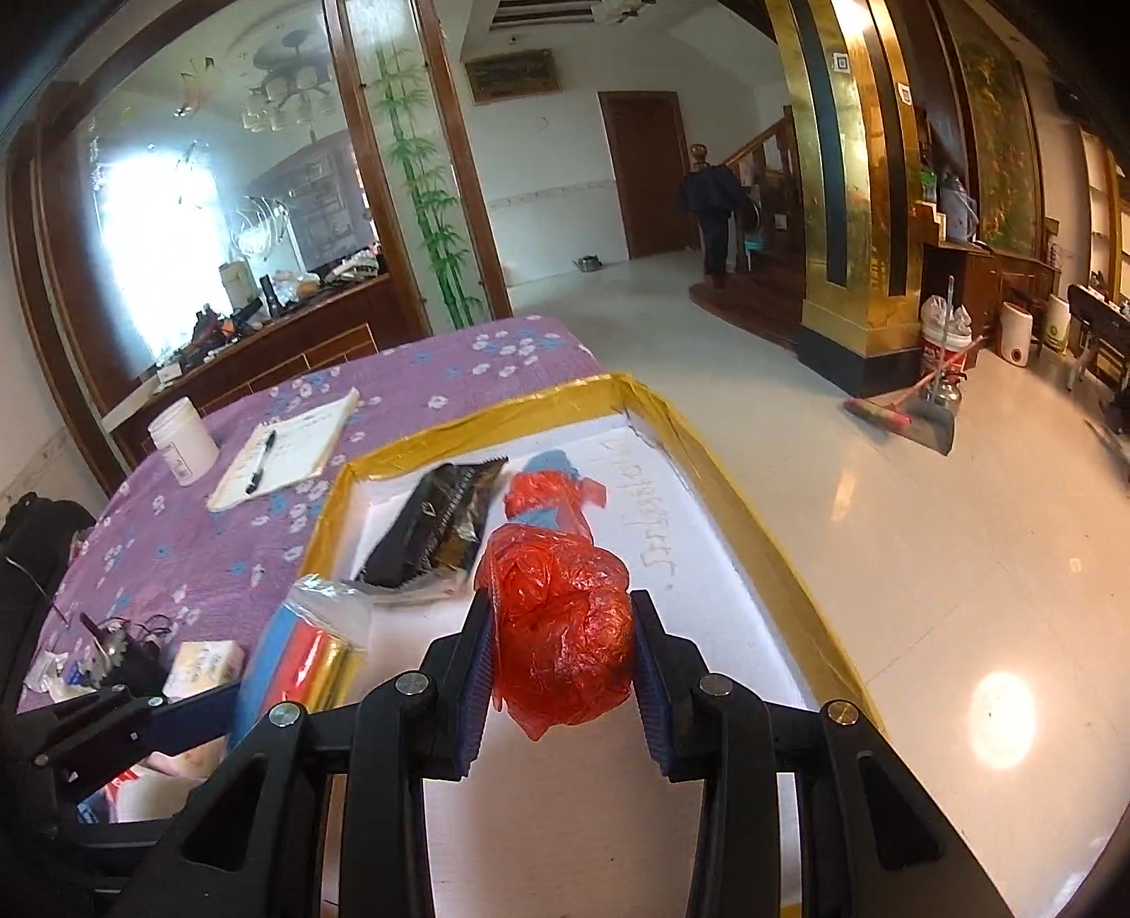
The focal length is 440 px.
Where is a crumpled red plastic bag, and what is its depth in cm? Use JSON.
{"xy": [562, 629], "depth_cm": 9.9}
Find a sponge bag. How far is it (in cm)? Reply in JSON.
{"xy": [304, 650], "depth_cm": 11.6}
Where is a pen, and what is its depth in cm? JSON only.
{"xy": [259, 470], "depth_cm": 42.5}
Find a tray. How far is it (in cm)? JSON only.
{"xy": [742, 523], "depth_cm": 18.1}
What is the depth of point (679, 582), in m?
0.20
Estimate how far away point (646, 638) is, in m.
0.09
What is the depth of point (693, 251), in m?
4.34
